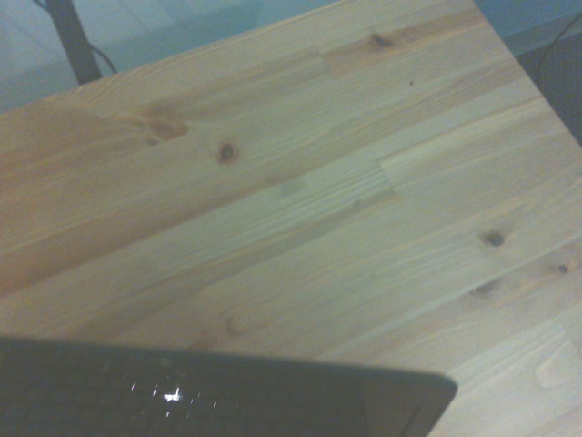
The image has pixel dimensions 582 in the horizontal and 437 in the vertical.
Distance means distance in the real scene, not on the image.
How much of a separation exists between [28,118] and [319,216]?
27.6 cm

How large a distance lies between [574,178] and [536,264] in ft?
0.321

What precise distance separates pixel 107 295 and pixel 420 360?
0.826 ft

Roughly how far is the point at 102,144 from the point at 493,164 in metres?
0.355

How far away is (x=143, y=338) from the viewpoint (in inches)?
16.81

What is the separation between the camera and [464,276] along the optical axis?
0.463 m

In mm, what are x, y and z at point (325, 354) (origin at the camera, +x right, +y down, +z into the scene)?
(29, 101, 430)

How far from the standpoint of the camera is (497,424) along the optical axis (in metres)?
0.417

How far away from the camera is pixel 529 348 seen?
17.40 inches

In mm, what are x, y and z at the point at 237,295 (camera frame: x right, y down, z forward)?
(-41, 57, 445)

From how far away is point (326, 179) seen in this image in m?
0.492

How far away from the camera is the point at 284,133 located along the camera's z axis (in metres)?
0.509

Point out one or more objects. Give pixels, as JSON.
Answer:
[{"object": "laptop", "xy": [219, 397]}]

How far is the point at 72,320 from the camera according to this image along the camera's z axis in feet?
1.408

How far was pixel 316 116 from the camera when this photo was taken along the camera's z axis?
1.703 ft
